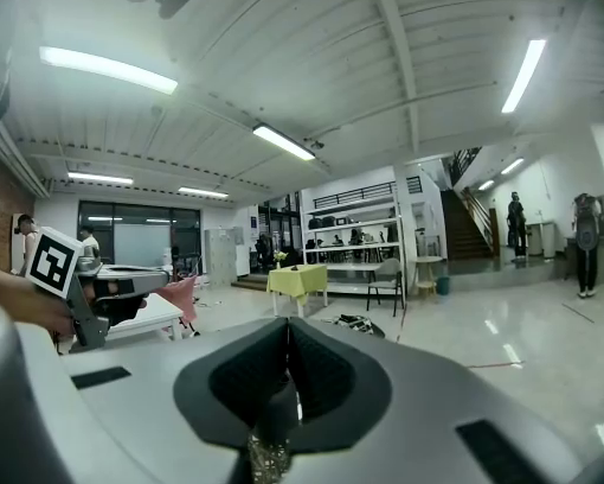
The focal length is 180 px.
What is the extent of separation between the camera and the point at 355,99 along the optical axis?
1820mm

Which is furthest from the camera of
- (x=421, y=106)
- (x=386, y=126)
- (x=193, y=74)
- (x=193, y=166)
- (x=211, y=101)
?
(x=193, y=166)

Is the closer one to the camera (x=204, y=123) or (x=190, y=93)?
(x=190, y=93)

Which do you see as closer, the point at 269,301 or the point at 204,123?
the point at 204,123

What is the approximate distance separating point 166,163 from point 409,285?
198.19 inches

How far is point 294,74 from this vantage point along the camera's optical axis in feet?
4.625

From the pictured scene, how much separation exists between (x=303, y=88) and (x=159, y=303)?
8.225ft

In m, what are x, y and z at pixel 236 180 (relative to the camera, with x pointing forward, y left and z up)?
(4.026, 1.589, 1.481)

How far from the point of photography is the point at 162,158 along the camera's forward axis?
2.508 metres

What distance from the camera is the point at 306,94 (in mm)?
1717

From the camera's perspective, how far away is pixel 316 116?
84.64 inches

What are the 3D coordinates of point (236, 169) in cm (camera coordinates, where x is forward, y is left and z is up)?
(345.9, 138.2, 154.2)

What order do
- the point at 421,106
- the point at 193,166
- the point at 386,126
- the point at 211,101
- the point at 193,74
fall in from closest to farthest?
the point at 193,74, the point at 211,101, the point at 421,106, the point at 386,126, the point at 193,166

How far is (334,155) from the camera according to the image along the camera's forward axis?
3381 mm

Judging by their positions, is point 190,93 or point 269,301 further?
point 269,301

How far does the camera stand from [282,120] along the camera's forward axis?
7.070 ft

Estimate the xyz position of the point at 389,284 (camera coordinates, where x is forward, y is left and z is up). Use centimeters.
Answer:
(247.5, -126.5, -61.5)

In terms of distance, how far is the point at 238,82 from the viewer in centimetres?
140.4

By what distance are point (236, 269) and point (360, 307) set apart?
4.130 meters

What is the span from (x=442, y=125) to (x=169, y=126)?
4181mm

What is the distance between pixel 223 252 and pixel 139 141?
3848 millimetres

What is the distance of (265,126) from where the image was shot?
5.844ft

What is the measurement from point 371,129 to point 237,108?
6.763ft
